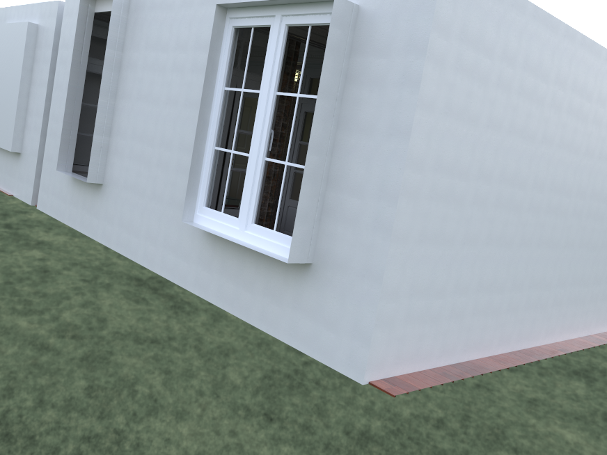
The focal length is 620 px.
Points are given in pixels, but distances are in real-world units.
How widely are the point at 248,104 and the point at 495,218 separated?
10.1ft

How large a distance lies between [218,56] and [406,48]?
79.7 inches

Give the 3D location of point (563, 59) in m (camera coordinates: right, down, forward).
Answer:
(2.29, -1.48, 5.38)

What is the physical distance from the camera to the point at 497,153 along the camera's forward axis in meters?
4.96

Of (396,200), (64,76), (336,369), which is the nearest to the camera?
(396,200)

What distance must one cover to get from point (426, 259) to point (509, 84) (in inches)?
61.9

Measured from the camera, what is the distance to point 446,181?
4.56 meters

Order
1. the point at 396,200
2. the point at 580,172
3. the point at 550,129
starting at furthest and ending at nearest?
1. the point at 580,172
2. the point at 550,129
3. the point at 396,200

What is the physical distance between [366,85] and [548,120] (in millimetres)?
1953

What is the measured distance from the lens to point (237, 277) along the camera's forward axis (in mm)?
5481

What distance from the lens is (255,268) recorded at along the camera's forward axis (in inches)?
209

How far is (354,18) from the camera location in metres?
4.54

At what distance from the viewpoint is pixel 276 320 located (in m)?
5.09

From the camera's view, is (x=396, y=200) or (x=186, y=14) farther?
(x=186, y=14)

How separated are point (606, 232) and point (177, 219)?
15.3 ft

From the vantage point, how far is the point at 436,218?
4.58 meters

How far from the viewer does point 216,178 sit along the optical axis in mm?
6751

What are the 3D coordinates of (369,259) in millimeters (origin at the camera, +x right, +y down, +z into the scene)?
(467, 224, 4392)

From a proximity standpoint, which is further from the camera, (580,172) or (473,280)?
(580,172)

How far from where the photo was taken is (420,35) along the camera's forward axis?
13.5 feet

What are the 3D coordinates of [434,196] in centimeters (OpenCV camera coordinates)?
(96, -23, 450)

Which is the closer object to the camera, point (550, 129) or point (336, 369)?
point (336, 369)

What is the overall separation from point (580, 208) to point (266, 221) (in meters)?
3.43
